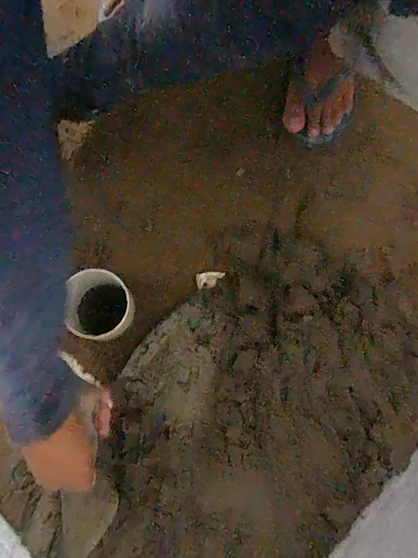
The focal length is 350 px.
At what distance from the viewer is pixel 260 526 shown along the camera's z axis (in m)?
0.446

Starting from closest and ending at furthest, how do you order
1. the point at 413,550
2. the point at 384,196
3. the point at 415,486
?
the point at 413,550 < the point at 415,486 < the point at 384,196

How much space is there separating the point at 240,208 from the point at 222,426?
31.3cm

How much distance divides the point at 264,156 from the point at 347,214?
0.159m

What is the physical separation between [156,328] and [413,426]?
36.8cm

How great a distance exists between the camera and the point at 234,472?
1.504ft

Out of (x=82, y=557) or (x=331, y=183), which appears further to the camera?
(x=331, y=183)

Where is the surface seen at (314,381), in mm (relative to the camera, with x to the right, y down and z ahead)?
(141, 137, 472)

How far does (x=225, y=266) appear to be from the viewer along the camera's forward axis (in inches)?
21.34

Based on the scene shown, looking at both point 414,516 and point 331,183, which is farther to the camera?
point 331,183

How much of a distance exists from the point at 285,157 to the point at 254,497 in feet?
1.581

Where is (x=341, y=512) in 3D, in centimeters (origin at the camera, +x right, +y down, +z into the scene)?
(16.9, 29.8, 45.0)

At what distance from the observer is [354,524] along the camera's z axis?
1.455 ft

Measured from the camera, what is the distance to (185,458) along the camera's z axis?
1.513ft

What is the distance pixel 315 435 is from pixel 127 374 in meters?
0.259

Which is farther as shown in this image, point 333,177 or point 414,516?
point 333,177

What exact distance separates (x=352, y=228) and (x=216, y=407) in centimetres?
34.0

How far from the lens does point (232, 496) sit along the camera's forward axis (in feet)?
1.492

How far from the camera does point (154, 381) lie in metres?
0.467

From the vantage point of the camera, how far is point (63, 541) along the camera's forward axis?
43.9 cm

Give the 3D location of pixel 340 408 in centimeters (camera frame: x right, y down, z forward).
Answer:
(17.5, 17.3, 46.9)

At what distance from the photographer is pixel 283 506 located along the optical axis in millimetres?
449

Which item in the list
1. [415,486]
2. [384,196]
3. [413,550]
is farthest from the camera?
[384,196]
